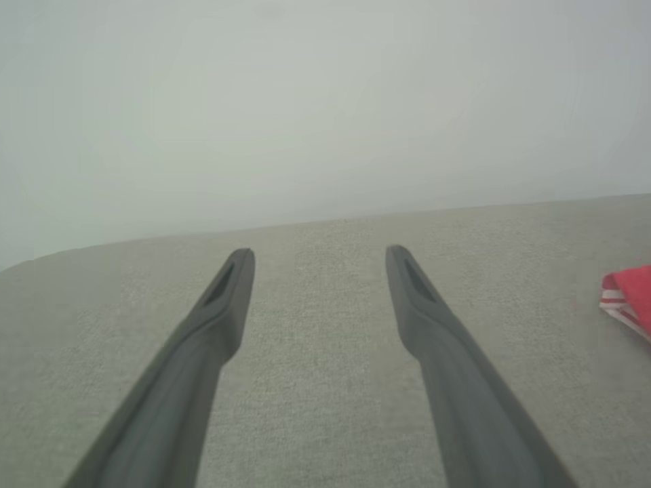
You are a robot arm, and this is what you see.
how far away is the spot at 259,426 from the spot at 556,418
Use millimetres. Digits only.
174

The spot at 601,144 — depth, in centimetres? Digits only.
58.0

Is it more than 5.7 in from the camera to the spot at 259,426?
Yes.

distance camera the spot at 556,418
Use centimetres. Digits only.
18.6

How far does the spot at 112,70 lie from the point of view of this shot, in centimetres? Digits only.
49.8

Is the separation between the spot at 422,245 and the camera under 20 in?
Yes.

